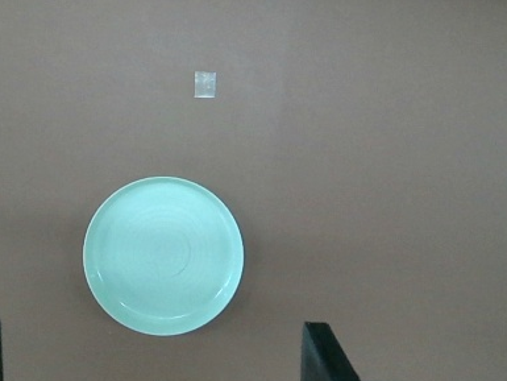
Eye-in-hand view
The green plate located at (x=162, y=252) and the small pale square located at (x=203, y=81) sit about 8.1 inches from each other.
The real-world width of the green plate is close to 7.3 inches.
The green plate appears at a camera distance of 23.7 inches.
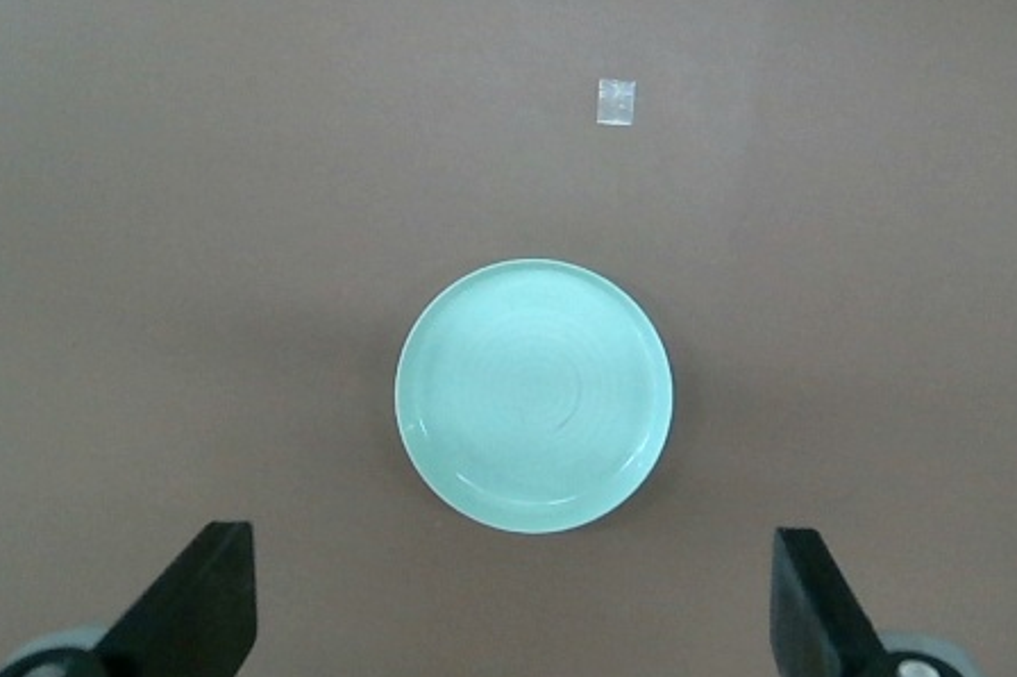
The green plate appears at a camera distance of 23.6 inches.
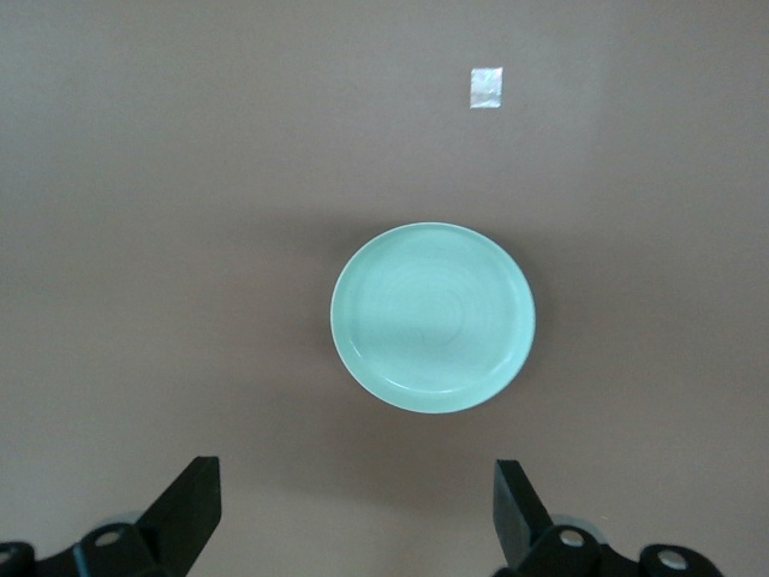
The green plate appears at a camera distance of 17.1 inches.
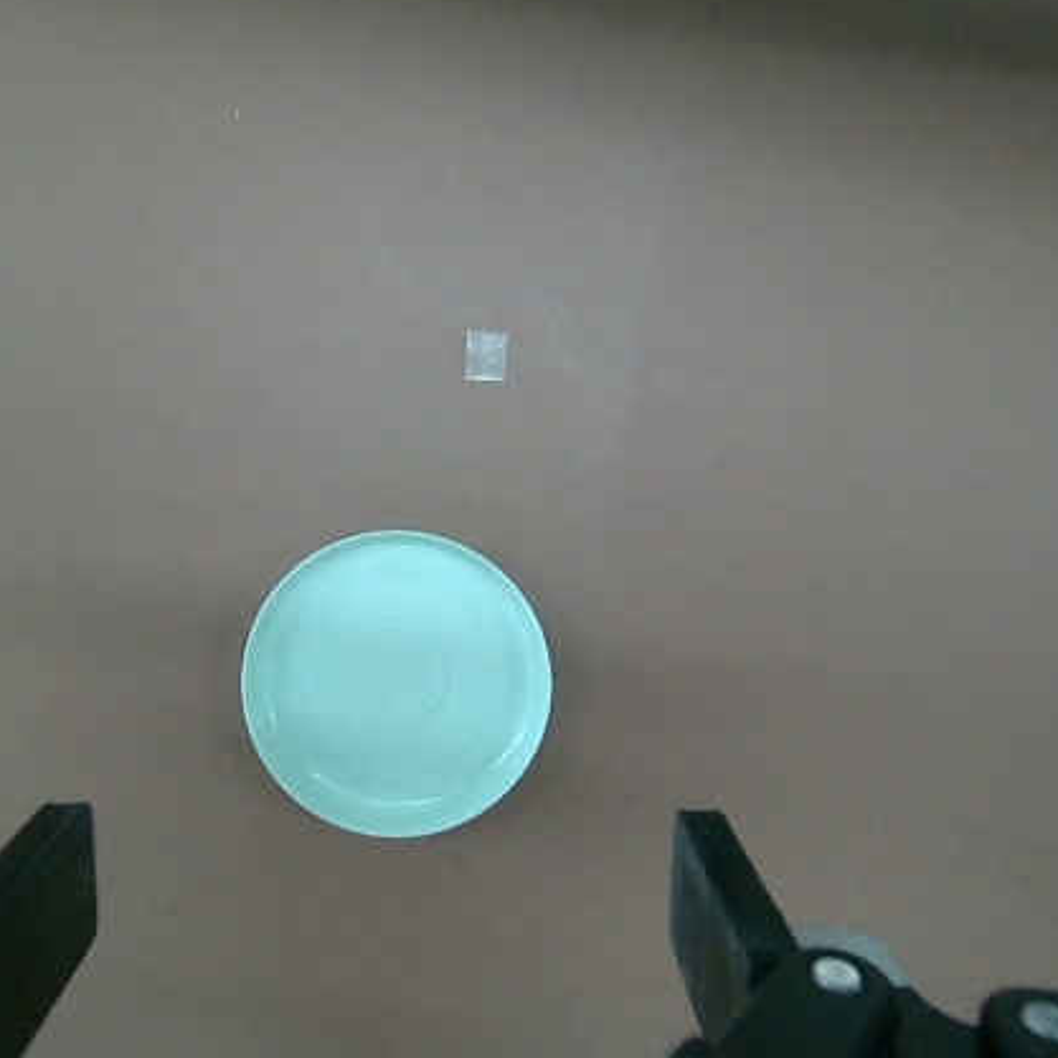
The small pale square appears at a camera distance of 23.5 inches.
